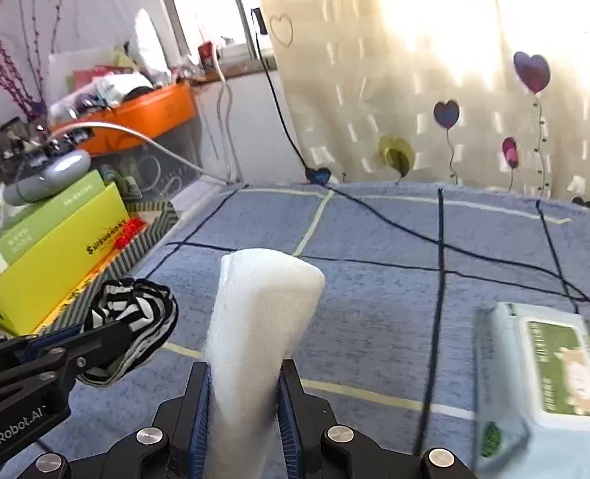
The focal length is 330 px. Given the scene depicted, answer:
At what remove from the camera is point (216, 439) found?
0.097 metres

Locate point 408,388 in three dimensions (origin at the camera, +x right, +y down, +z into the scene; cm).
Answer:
(9.2, 11.1, 23.1)

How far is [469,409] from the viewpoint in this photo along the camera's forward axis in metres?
0.205

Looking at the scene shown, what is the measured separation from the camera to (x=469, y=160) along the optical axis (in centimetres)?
46.2

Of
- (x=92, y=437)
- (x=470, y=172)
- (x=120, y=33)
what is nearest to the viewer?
(x=92, y=437)

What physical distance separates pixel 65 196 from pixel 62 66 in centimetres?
31.3

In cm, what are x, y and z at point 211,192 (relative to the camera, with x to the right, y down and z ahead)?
(-15.8, -9.3, 62.5)

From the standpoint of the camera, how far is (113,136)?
0.480 m

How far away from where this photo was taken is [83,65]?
1.629 ft

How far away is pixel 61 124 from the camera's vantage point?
1.638 ft

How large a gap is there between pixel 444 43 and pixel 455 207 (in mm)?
234

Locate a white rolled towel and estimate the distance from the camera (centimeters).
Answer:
(258, 318), 11.4 centimeters

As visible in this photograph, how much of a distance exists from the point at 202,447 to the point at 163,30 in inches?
27.87

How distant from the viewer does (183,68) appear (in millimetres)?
555

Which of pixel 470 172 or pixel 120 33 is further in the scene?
pixel 120 33

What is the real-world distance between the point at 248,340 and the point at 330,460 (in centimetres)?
5.1

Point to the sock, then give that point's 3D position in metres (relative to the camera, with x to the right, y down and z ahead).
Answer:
(133, 318), at (-0.086, 0.041, 0.160)

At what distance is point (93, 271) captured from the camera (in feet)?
1.455

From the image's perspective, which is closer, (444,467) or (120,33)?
(444,467)
